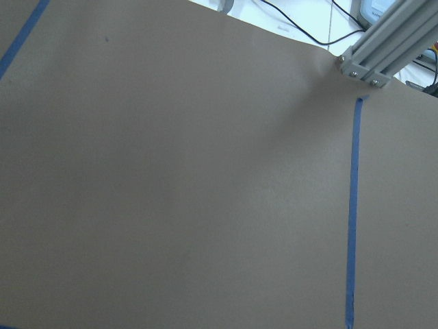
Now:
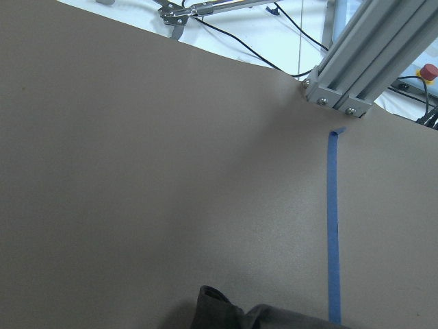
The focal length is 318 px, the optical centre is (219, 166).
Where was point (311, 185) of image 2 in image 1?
[341, 139]
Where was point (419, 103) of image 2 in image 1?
[429, 72]
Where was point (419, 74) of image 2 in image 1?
[433, 47]
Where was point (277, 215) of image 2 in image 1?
[317, 159]
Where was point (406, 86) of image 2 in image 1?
[421, 56]
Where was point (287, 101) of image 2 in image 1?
[326, 73]
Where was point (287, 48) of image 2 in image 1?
[319, 17]
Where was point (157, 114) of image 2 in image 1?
[231, 83]
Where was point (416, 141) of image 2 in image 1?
[422, 108]
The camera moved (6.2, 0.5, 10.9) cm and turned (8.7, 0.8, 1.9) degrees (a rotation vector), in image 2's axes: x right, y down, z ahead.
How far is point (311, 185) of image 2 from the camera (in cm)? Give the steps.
Same point in image 1: (341, 139)
Lens distortion: small
Corrected for the turn = (341, 139) rotated by (-8.7, -0.8, -1.9) degrees = (336, 183)
Parallax in x = 336 - 311 = 25 px
Pixels from centre = 336 - 219 = 117 px
Depth = (focal length * move right - pixels from centre * move ahead) / parallax = (318 * 6.2 - 117 * 10.9) / 25 = (1971.6 - 1275.3) / 25 = 696.3 / 25 = 27.9 cm
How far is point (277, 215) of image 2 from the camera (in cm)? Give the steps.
Same point in image 1: (317, 159)
Lens distortion: small
Corrected for the turn = (317, 159) rotated by (-8.7, -0.8, -1.9) degrees = (313, 204)
Parallax in x = 313 - 277 = 36 px
Pixels from centre = 313 - 219 = 94 px
Depth = (focal length * move right - pixels from centre * move ahead) / parallax = (318 * 6.2 - 94 * 10.9) / 36 = (1971.6 - 1024.6) / 36 = 947 / 36 = 26.3 cm
